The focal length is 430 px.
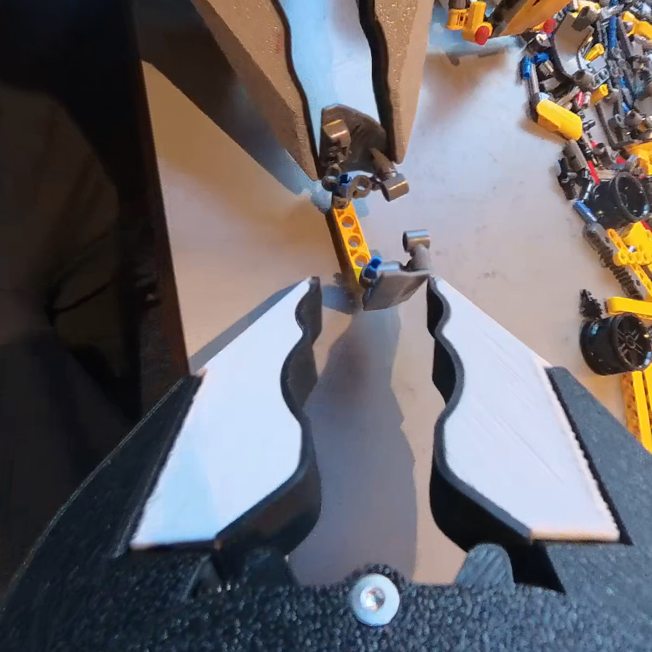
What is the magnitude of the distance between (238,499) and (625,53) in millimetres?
387

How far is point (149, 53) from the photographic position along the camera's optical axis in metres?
0.16

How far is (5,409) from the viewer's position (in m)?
0.20

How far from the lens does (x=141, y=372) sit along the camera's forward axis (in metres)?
0.36

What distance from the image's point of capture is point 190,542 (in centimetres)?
6.5

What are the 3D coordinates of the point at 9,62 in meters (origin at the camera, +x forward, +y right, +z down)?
(0.217, -0.143, -0.121)

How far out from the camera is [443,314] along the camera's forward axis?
116 mm

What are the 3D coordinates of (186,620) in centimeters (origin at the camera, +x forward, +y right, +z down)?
(5.2, -1.6, 3.4)

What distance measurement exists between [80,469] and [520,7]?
294 millimetres

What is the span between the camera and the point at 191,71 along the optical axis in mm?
160

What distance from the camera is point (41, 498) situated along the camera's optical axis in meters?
0.19

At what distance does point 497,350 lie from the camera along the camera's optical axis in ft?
0.32

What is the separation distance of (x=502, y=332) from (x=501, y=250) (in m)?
0.11

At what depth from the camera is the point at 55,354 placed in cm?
22.1

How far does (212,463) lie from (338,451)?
7.8 centimetres

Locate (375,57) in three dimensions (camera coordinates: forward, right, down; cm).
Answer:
(13.2, 1.7, -8.4)
